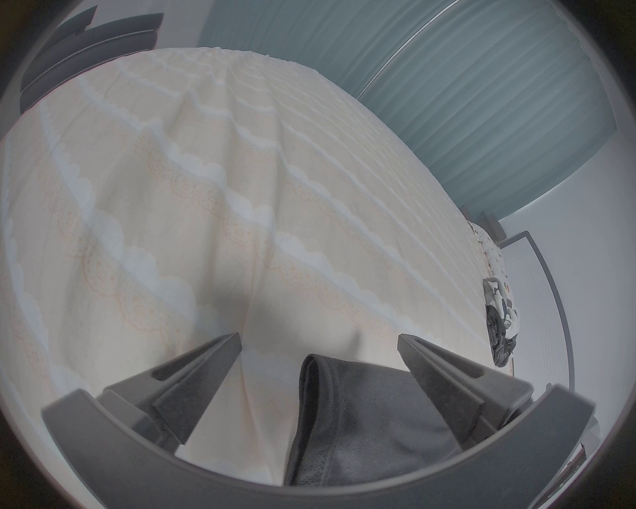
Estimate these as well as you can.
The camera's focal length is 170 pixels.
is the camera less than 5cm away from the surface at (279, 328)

no

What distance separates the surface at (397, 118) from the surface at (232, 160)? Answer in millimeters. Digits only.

1428

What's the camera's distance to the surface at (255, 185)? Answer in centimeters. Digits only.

12.8

